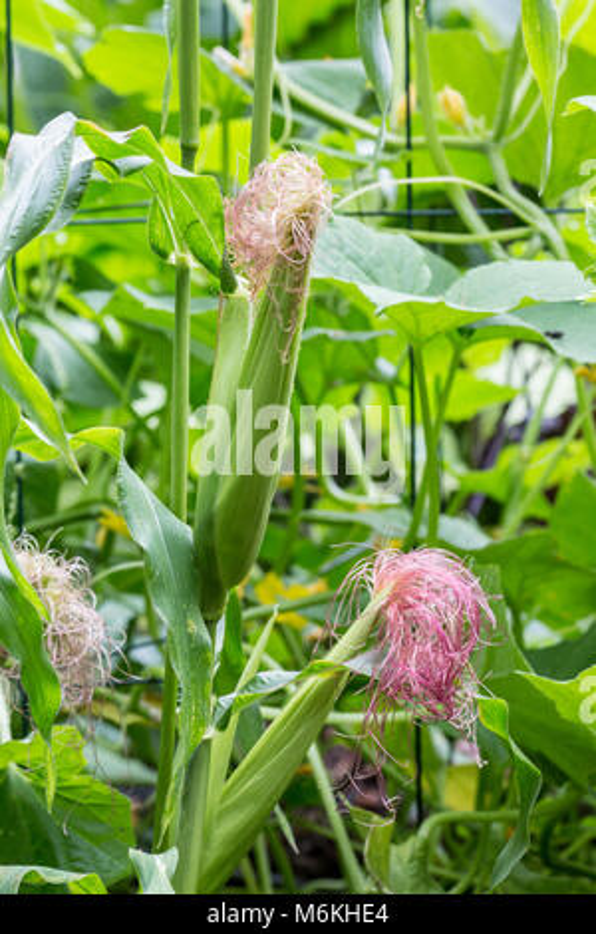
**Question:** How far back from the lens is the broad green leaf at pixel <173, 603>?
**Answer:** 882 mm

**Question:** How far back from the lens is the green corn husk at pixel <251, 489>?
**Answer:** 895 mm

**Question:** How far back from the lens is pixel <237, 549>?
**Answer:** 909 mm

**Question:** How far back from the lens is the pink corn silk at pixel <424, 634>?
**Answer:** 942 mm

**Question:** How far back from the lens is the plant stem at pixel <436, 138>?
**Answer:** 1181 mm

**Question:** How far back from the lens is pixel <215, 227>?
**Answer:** 920 mm

